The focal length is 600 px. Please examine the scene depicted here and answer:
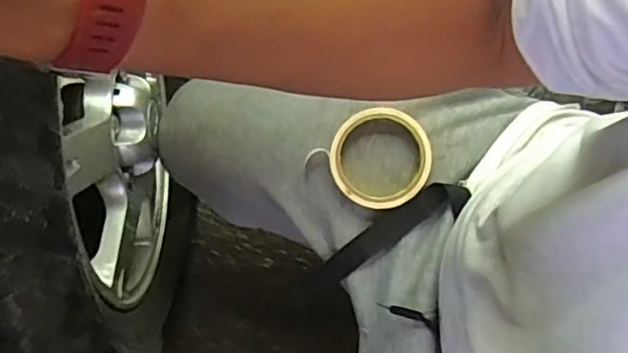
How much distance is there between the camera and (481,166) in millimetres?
566

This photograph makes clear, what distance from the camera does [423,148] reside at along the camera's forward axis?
55.8cm

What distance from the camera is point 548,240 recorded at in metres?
0.353

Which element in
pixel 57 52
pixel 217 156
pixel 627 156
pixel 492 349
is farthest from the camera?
pixel 217 156

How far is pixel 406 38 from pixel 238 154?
34.8 centimetres

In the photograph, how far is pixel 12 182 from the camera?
0.364m

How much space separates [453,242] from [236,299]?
44.5 centimetres

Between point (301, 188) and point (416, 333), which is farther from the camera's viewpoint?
point (301, 188)

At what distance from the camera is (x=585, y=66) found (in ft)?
0.902

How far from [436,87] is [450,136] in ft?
0.877

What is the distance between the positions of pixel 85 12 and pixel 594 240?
26.4 cm

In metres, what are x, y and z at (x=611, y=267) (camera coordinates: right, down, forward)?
(0.151, 0.046, 0.306)

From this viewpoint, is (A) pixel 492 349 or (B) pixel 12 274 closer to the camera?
(B) pixel 12 274

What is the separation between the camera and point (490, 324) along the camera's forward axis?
0.432 meters

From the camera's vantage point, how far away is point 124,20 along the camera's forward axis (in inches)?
7.93

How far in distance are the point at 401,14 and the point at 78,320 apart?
1.075 ft

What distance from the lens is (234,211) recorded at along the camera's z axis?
66.8 cm

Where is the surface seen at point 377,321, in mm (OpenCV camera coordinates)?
(58, 134, 555)

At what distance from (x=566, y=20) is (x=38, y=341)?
37.1 cm

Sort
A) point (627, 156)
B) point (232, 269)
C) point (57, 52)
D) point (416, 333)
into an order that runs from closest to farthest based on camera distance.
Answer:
point (57, 52) → point (627, 156) → point (416, 333) → point (232, 269)

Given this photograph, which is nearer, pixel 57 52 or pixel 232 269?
pixel 57 52

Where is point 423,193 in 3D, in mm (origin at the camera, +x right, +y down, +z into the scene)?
(102, 16, 561)

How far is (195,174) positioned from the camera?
2.053 ft
